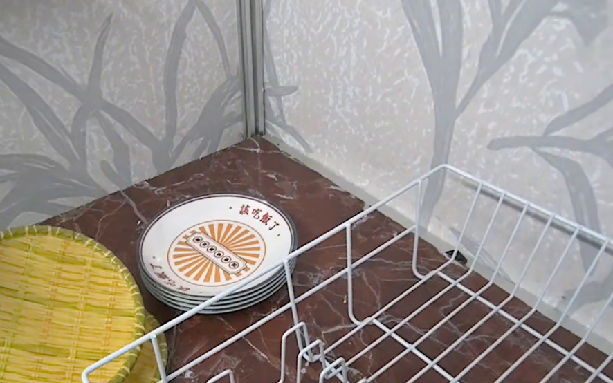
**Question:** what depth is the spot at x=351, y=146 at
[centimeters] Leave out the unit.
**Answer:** 77.6

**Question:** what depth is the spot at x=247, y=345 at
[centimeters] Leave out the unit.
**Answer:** 49.2

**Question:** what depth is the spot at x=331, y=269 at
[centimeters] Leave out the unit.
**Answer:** 59.6

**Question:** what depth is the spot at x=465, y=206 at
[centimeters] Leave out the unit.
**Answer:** 64.5

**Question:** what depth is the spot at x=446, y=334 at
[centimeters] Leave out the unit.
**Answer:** 51.7

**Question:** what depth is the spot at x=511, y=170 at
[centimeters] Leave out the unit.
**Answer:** 58.6

